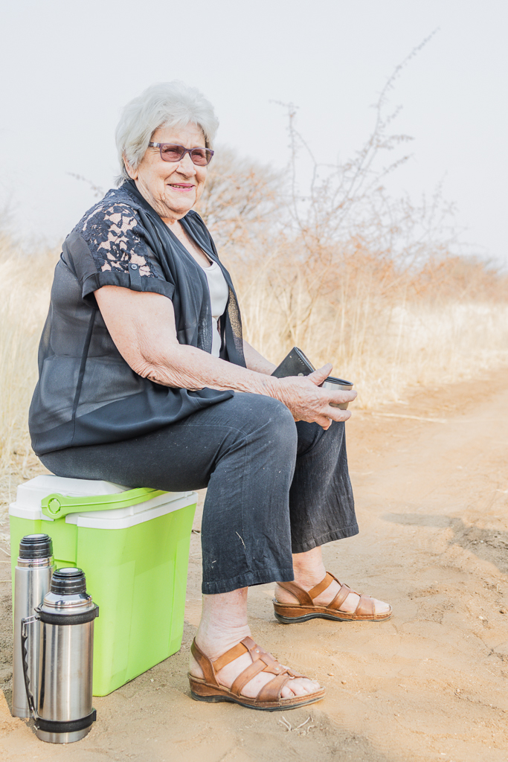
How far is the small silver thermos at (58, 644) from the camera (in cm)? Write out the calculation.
Edge pixels: (63, 568), (58, 743)
Physical size across the line of sight ≈ 37.9 cm
Size in the image = √((63 - 58)² + (743 - 568)²) = 175 px
Focal length ≈ 650 px
Depth = focal length · physical size / size in the image = 650 · 37.9 / 175 = 140.8 cm
